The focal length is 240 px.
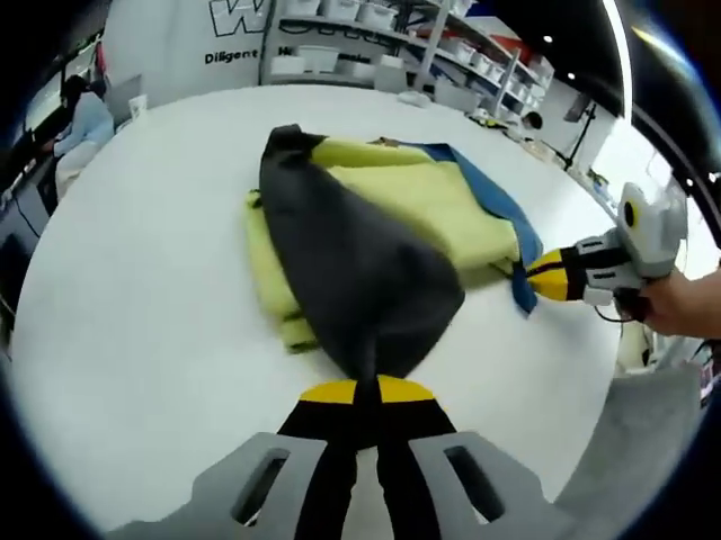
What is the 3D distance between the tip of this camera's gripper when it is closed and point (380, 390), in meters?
0.04

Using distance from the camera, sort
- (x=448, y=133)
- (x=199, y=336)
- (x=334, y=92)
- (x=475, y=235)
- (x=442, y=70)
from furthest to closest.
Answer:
(x=442, y=70) → (x=334, y=92) → (x=448, y=133) → (x=475, y=235) → (x=199, y=336)

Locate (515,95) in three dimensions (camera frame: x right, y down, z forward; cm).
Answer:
(236.5, -273.3, 243.2)

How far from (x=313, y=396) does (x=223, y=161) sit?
286 millimetres

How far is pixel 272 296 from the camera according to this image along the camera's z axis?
0.13m

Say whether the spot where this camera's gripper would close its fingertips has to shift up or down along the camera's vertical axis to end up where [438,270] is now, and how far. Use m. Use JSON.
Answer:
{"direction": "up", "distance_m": 0.049}

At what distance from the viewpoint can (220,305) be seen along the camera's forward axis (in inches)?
5.16

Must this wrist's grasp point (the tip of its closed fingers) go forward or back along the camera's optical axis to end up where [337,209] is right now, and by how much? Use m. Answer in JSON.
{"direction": "forward", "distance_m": 0.032}

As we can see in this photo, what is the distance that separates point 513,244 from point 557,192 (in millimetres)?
638

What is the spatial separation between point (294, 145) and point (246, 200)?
0.08 metres

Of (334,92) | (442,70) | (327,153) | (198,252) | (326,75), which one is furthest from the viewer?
(442,70)

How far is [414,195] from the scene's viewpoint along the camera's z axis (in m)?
0.24

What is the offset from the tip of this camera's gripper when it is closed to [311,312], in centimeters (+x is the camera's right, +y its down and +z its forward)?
(-2.6, -2.7, 0.2)

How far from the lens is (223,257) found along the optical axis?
15.4 cm

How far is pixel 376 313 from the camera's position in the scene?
127 millimetres

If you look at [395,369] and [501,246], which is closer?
[395,369]

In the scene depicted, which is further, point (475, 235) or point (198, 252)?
point (475, 235)

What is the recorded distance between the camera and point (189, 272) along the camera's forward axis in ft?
0.45

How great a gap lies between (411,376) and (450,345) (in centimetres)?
3.7

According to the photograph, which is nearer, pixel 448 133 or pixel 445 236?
pixel 445 236

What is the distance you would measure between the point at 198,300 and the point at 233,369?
5.3 centimetres

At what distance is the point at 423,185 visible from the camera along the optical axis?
0.27 metres

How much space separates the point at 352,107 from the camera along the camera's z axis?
0.51m

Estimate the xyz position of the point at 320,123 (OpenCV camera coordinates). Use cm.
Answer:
(-8.2, -26.8, 37.7)

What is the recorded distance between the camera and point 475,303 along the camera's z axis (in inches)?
7.00

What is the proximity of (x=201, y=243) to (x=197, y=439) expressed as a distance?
0.14m

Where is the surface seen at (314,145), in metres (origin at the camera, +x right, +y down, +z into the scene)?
(-0.054, -0.133, 0.230)
